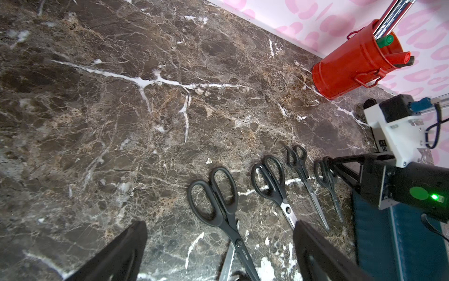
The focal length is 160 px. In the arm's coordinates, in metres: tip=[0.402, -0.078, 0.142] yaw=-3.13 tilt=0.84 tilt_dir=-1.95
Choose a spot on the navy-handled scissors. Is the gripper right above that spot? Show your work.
Navy-handled scissors: pixel (276, 195)
Where the gripper would land: (181, 208)
Offset right in the image ≈ 0.150 m
Offset up in the image ≈ 0.013 m
Image right, in the arm's axes = (cos(yaw), sin(yaw)) = (cos(-3.13), sin(-3.13)) = (-1.000, -0.012)
Image up, in the arm's axes = (-sin(yaw), cos(yaw)) = (0.012, -1.000)
Move = offset right × image right + offset up × image up = 0.150 × (-1.000, -0.012) + 0.013 × (0.012, -1.000) = (-0.150, -0.015) m
Goal = tip + move = (0.402, -0.078) + (-0.150, -0.015) = (0.252, -0.093) m
Distance to move = √((-0.150)² + (-0.015)²) = 0.151 m
Lined up (within 0.02 m)? 0.151 ≥ 0.02, so no
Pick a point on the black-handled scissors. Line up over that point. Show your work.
Black-handled scissors: pixel (328, 182)
Where the gripper would land: (181, 208)
Offset right in the image ≈ 0.278 m
Offset up in the image ≈ 0.036 m
Image right, in the arm's axes = (cos(yaw), sin(yaw)) = (cos(-3.13), sin(-3.13)) = (-1.000, -0.012)
Image up, in the arm's axes = (-sin(yaw), cos(yaw)) = (0.012, -1.000)
Move = offset right × image right + offset up × image up = 0.278 × (-1.000, -0.012) + 0.036 × (0.012, -1.000) = (-0.278, -0.039) m
Goal = tip + move = (0.402, -0.078) + (-0.278, -0.039) = (0.124, -0.117) m
Distance to move = √((-0.278)² + (-0.039)²) = 0.281 m
Lined up to begin with (within 0.02 m)? 0.281 ≥ 0.02, so no
